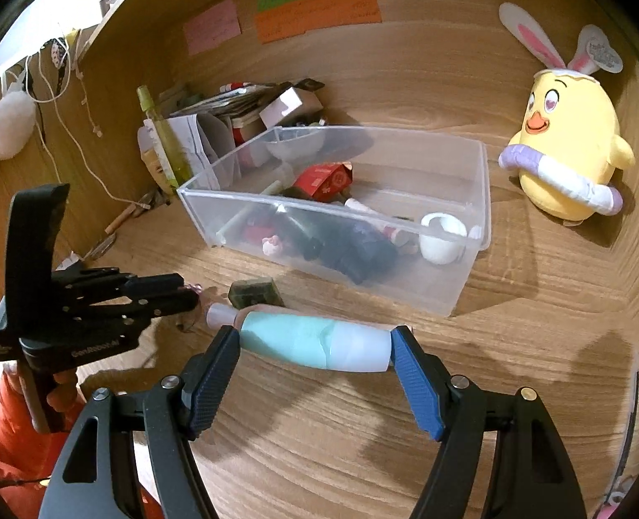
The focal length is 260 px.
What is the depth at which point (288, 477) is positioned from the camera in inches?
4.14

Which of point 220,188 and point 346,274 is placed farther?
point 220,188

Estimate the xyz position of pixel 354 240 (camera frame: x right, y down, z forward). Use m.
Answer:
(0.021, -0.012, 0.155)

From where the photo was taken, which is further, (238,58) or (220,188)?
(238,58)

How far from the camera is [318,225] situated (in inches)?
6.38

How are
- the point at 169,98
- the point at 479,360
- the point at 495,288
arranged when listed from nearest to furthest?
the point at 479,360 < the point at 495,288 < the point at 169,98

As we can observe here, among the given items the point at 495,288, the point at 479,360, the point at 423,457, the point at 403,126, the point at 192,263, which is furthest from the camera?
the point at 403,126

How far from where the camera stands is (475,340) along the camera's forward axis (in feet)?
0.470

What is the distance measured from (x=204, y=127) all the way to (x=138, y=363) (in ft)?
1.029

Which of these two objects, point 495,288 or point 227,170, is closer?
point 495,288

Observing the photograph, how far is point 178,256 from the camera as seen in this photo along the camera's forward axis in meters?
0.274

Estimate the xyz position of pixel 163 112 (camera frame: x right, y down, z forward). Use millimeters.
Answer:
(-287, -278, 357)

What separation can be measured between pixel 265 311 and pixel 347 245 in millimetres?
66

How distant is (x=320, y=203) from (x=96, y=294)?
19.6 cm

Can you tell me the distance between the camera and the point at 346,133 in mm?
263

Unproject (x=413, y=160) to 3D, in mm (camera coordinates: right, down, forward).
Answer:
(101, -106, 249)

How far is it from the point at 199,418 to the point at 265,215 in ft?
0.477

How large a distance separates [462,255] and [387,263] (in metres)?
0.049

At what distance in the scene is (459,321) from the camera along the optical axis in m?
0.157

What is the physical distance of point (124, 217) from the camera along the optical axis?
0.404 m

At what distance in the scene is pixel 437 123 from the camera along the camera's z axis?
1.032ft

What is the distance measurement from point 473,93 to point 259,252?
353 millimetres

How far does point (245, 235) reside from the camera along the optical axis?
221 mm
